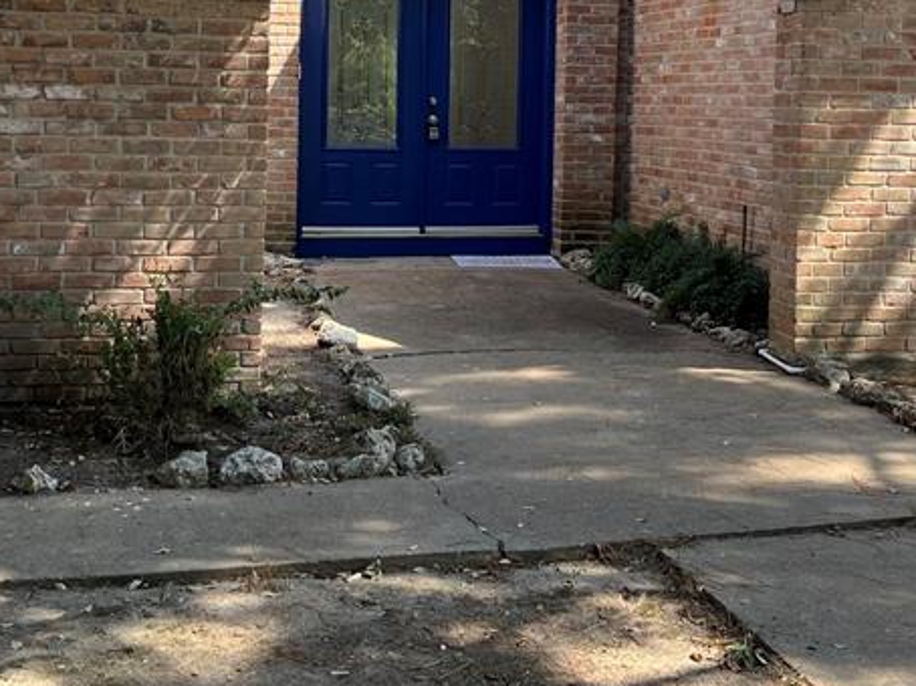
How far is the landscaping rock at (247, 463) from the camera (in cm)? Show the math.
Endpoints: (217, 468), (284, 466)
Physical span ≈ 25.6 cm
Apparent span = √((284 − 217)² + (468 − 466)²) = 67 px
Focal length ≈ 1370 px
Distance = focal length × physical span ÷ apparent span = 1370 × 25.6 ÷ 67 = 523.5 cm
